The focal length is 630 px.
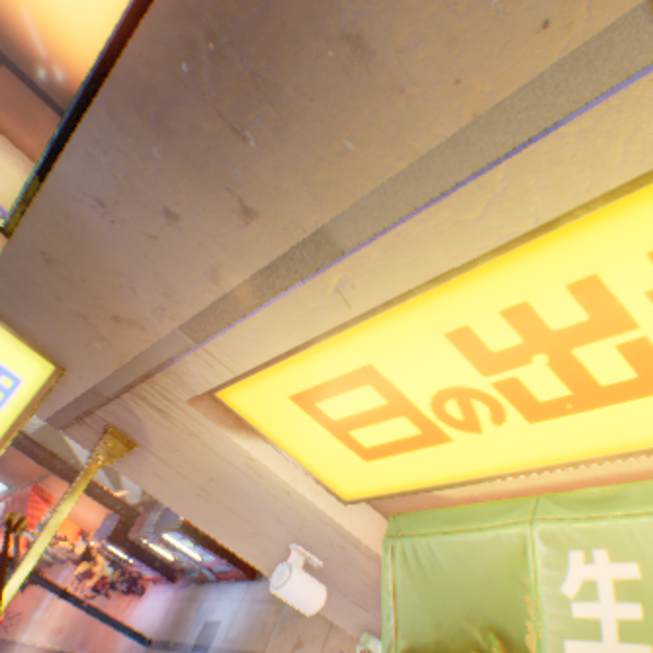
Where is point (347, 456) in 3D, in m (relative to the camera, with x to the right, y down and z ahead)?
(0.13, 0.87, 4.02)

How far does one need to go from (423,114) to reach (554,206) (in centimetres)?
53

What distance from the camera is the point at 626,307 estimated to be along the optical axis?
249 cm

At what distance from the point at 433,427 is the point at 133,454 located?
2.68 m

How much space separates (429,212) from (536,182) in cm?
38

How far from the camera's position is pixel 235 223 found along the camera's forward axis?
274 centimetres

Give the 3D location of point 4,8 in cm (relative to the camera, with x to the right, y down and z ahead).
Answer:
(-156, -150, 317)

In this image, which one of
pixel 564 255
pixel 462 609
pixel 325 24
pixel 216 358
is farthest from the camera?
pixel 462 609

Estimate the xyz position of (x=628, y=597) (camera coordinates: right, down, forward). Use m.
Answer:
(1.60, 1.45, 3.24)

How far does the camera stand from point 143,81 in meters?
2.40

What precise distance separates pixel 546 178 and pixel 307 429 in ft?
7.56

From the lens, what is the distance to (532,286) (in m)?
2.58

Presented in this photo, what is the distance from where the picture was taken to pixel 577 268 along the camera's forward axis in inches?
96.5

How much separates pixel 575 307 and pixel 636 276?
0.26 metres

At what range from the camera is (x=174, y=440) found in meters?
4.49

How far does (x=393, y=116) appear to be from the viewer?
2.15 metres

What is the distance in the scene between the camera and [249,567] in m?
12.1

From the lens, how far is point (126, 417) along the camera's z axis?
4.50 meters

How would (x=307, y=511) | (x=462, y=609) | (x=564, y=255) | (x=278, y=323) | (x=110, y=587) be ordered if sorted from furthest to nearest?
1. (x=110, y=587)
2. (x=307, y=511)
3. (x=462, y=609)
4. (x=278, y=323)
5. (x=564, y=255)

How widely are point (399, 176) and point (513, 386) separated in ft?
4.10

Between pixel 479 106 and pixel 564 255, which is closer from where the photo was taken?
pixel 479 106

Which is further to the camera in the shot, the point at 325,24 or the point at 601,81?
the point at 325,24

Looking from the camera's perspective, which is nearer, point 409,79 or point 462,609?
point 409,79
